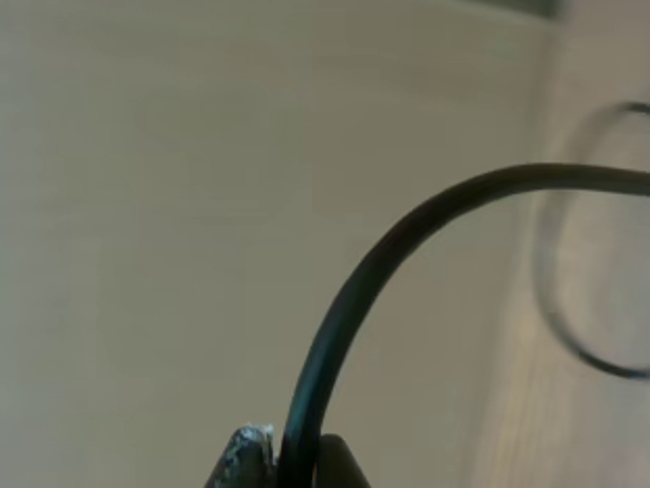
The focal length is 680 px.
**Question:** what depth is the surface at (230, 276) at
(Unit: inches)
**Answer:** approx. 16.6 in

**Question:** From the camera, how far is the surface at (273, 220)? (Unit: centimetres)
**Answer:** approx. 42.4 cm

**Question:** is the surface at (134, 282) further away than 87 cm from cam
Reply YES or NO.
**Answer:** NO

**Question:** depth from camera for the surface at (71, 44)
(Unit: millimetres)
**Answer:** approx. 350 mm

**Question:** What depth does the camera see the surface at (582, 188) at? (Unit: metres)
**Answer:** approx. 0.440 m

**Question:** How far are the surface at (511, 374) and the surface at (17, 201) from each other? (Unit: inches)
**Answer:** approx. 13.9 in

